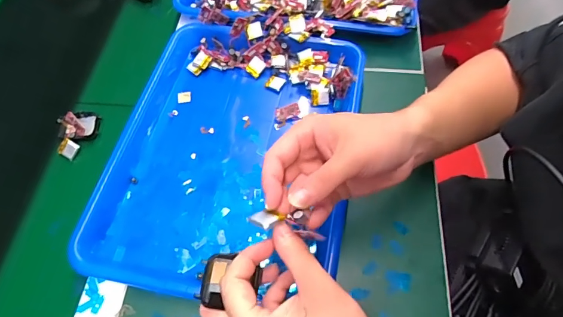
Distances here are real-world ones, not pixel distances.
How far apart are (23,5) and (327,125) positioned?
4.604ft

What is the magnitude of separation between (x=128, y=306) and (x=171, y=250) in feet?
0.20

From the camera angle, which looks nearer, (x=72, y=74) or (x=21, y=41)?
(x=21, y=41)

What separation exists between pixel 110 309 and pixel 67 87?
1.43 metres

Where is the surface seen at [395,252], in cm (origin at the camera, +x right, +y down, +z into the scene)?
(11.1, 9.1, 36.1)

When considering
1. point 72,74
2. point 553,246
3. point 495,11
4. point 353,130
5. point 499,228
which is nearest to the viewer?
point 353,130

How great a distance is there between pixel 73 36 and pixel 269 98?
1260 millimetres

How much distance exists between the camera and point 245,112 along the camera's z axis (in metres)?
0.44

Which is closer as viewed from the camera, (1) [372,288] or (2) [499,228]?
(1) [372,288]

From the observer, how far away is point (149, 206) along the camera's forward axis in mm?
390

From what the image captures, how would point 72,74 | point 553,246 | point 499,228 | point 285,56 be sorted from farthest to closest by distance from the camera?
point 72,74 → point 285,56 → point 499,228 → point 553,246

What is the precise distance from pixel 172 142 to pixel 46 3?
1.20 m

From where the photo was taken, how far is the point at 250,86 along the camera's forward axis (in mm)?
465

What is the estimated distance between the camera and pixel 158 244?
0.37 m

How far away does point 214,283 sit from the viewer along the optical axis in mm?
266

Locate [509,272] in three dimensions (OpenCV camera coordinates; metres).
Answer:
(0.228, 0.114, 0.370)

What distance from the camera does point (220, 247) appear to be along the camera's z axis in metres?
0.36

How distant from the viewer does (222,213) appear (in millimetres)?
379

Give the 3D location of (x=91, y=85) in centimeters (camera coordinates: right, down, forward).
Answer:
(-31.0, -11.8, 60.4)

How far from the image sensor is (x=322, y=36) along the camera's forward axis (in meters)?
0.47

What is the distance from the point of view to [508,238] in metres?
0.40

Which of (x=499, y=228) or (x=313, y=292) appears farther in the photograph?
(x=499, y=228)

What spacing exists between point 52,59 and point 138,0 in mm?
1065
